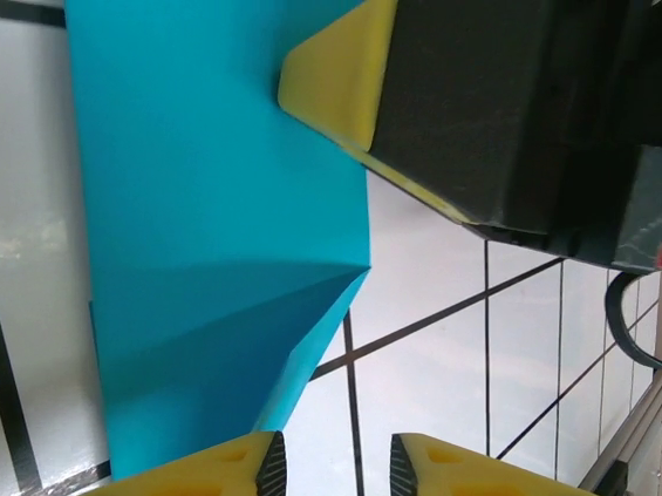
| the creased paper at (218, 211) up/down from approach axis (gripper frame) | up: 0.035 m |
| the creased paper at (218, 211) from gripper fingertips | 0.069 m |
